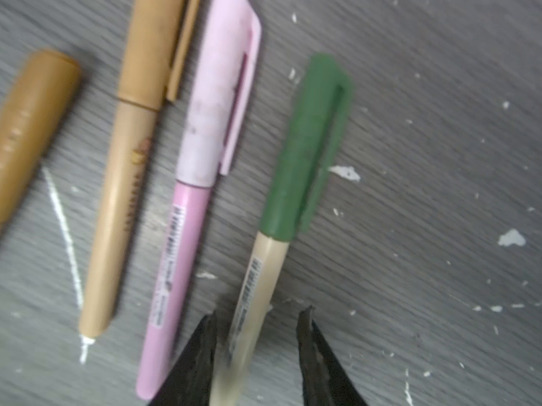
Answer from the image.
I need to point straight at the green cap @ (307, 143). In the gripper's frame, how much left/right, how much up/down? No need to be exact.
It's 0.02 meters to the right and 0.06 meters up in the gripper's frame.

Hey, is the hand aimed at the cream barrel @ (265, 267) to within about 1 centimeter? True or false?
false

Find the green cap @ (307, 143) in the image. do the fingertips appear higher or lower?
The fingertips are lower in the image.

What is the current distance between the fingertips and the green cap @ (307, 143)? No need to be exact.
Around 0.07 meters to the green cap @ (307, 143).

